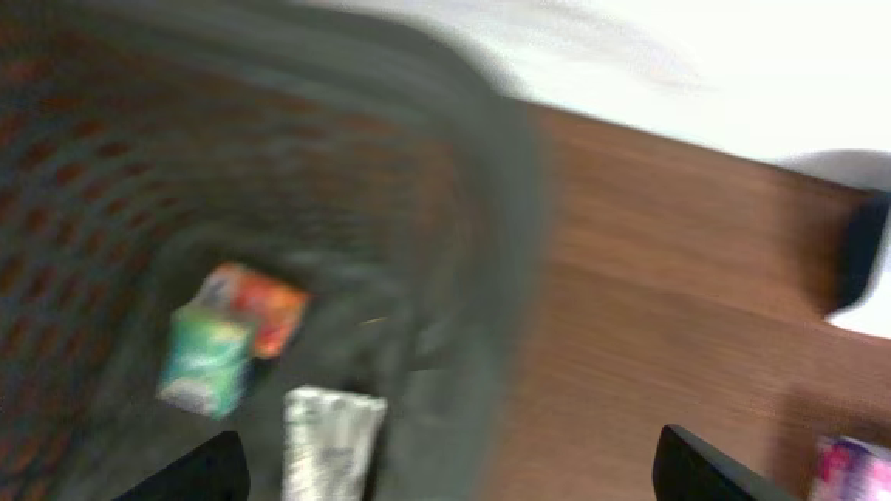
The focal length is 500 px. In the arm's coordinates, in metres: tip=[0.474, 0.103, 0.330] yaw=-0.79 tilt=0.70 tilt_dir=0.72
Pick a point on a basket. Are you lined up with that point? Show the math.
Basket: pixel (197, 133)
Where the gripper would land if lowered straight down: (442, 437)
Offset right in the image ≈ -0.135 m
Offset up in the image ≈ 0.154 m
Image right, in the arm's axes = (cos(yaw), sin(yaw)) = (cos(-0.79), sin(-0.79)) = (0.704, -0.710)
Image up, in the arm's axes = (-sin(yaw), cos(yaw)) = (0.710, 0.704)
Move = offset right · image right + offset up · image up = -0.135 · (0.704, -0.710) + 0.154 · (0.710, 0.704) = (0.014, 0.204) m
Target = tip + move = (0.474, 0.103) + (0.014, 0.204) = (0.488, 0.307) m
Length of the move = √(0.014² + 0.204²) = 0.204 m
Lined up (within 0.02 m)? 0.204 ≥ 0.02, so no
